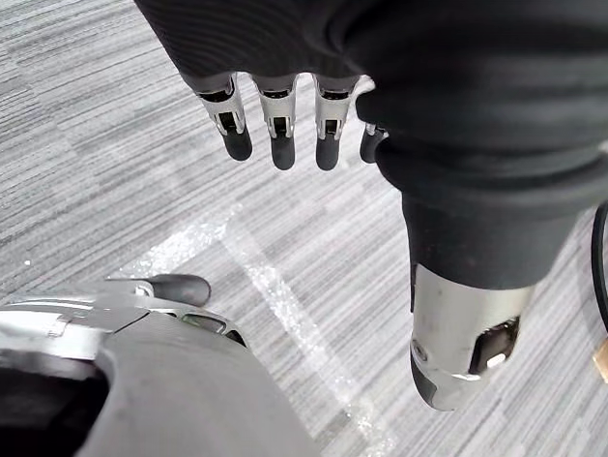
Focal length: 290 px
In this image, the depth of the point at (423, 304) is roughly 8.0 cm.
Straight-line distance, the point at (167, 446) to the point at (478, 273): 11.6 cm.
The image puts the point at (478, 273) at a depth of 6.6 cm.
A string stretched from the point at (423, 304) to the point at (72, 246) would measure 64.7 cm.
